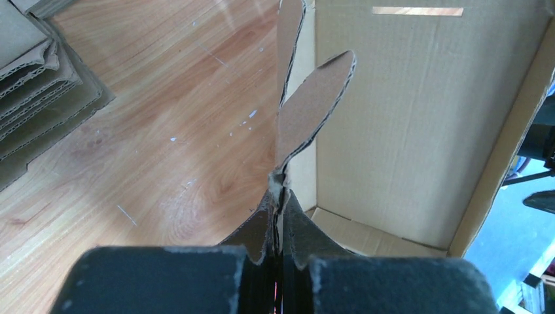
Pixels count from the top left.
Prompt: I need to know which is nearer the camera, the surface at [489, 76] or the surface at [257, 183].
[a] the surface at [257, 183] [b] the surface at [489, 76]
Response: [b]

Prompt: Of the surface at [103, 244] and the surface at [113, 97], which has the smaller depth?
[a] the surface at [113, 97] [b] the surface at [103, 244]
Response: [a]

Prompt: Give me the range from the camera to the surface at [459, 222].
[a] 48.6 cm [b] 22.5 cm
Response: [b]

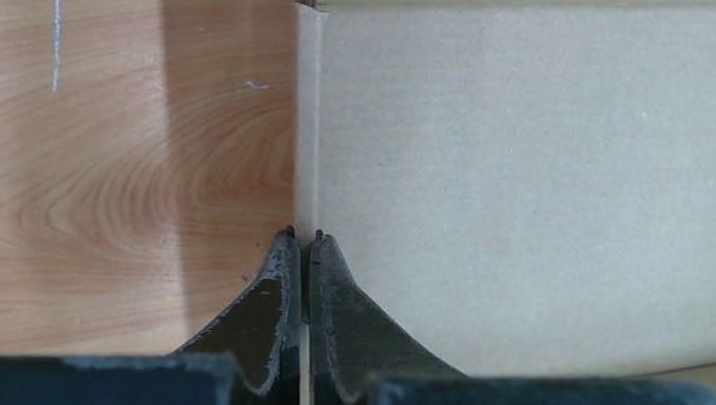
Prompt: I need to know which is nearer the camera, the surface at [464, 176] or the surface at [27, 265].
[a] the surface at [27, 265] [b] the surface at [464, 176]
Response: [a]

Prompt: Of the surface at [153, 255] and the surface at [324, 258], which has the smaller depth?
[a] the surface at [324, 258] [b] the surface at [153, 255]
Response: [a]

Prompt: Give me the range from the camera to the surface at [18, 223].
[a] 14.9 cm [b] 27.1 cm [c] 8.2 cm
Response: [a]

